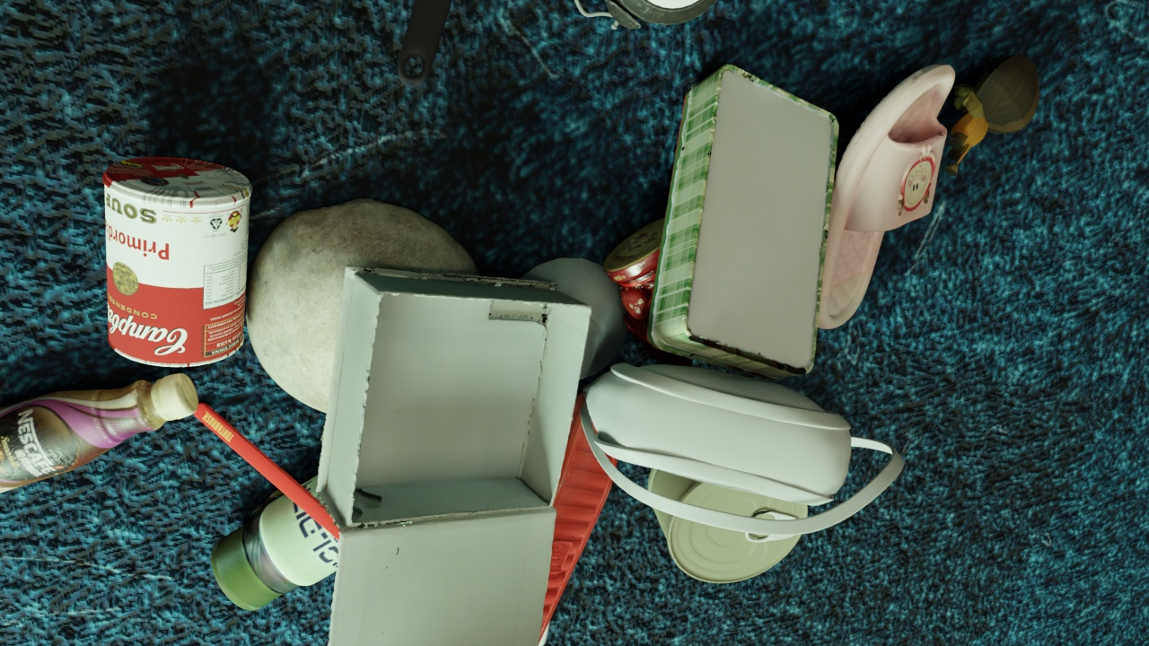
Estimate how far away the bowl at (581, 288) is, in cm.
65.7
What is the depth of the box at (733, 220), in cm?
58.3
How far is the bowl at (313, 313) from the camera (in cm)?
60.4
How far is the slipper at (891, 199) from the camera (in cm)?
63.6
